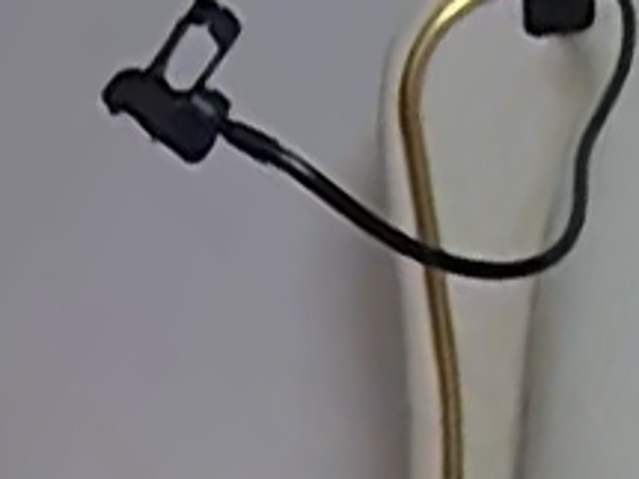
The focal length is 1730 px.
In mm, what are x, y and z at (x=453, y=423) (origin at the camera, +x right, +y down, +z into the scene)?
(95, 131, 1224)

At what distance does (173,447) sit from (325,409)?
8.83 inches

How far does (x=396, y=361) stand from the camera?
4.092ft

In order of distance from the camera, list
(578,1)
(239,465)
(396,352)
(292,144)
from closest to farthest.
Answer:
(292,144) → (578,1) → (396,352) → (239,465)

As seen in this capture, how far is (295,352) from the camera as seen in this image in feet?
4.47

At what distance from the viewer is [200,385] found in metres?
1.48

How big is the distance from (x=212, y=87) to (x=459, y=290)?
0.38 metres

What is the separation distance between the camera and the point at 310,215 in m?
1.28

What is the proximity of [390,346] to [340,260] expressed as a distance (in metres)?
0.07

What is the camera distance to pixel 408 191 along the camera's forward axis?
3.848ft

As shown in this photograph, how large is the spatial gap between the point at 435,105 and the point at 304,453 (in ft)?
1.03

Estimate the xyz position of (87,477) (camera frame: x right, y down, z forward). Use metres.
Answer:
(-0.213, 0.218, 1.590)

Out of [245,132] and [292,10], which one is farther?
[245,132]

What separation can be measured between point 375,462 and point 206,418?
21.2 cm

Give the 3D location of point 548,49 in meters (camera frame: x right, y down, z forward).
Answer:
(0.151, -0.126, 1.146)

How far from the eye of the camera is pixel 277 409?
1.41 m

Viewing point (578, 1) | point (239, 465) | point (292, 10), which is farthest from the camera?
point (239, 465)

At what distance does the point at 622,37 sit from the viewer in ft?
3.43

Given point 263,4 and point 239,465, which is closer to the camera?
point 263,4

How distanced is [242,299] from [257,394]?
0.09m

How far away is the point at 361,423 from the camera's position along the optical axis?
1322 millimetres

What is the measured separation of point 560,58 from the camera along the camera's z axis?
1150mm

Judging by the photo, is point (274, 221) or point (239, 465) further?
point (239, 465)
